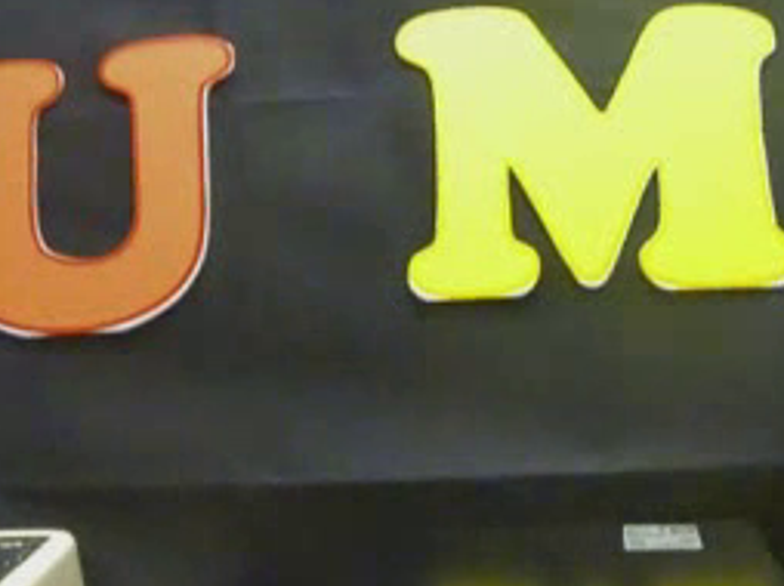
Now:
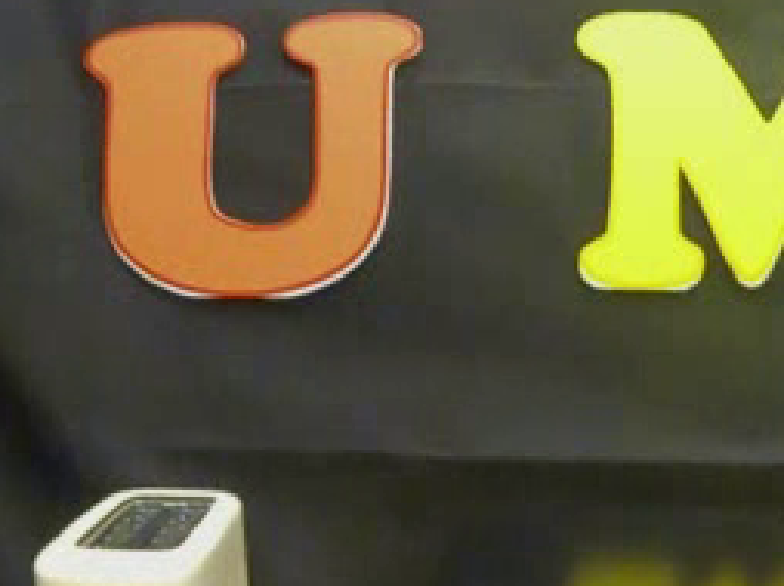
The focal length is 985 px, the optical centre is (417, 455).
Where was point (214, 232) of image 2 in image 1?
[43, 269]
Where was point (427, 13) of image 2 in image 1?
[242, 30]
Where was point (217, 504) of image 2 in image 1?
[49, 542]
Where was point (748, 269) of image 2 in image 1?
[589, 268]
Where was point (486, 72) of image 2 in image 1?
[306, 85]
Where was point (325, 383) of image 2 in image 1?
[163, 415]
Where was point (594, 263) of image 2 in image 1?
[423, 274]
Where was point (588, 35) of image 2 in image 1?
[407, 38]
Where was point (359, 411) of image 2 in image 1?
[195, 440]
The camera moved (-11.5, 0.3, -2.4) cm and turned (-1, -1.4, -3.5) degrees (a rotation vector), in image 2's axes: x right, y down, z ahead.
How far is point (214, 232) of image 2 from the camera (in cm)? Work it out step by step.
In image 1: (43, 269)
Lens distortion: too large to triangulate
Depth ≈ 83.2 cm
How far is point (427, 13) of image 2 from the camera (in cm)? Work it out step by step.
In image 1: (242, 30)
Lens distortion: too large to triangulate
Depth ≈ 78.6 cm
